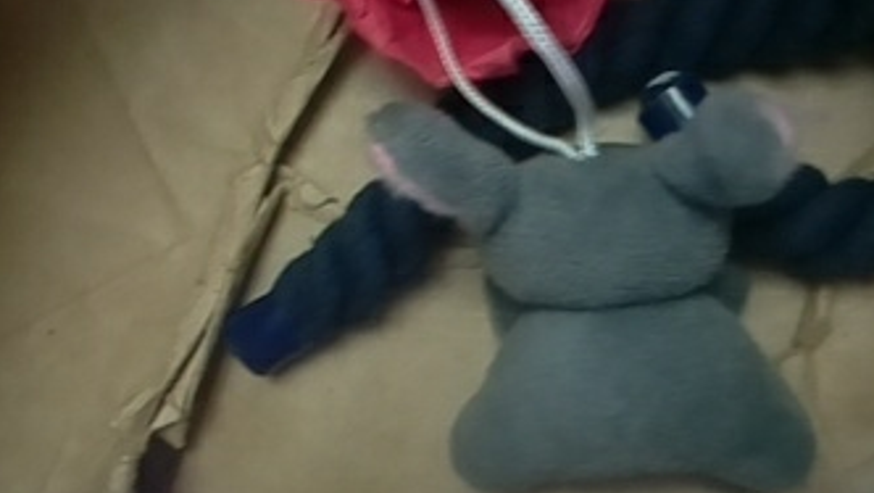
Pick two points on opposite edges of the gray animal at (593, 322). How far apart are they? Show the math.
Actual size ≈ 5.0 cm
Edges: (588, 158), (598, 479)
Apparent size = √((598 - 588)² + (479 - 158)²) = 321 px
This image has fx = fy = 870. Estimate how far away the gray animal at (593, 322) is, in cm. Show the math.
Distance from the camera = focal length · actual size / apparent size = 870 · 5.0 / 321 = 13.6 cm
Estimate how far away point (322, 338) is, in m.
0.162
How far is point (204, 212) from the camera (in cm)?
16.4
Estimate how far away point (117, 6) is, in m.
0.164
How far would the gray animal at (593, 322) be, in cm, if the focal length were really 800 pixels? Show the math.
Distance from the camera = focal length · actual size / apparent size = 800 · 5.0 / 321 = 12.5 cm
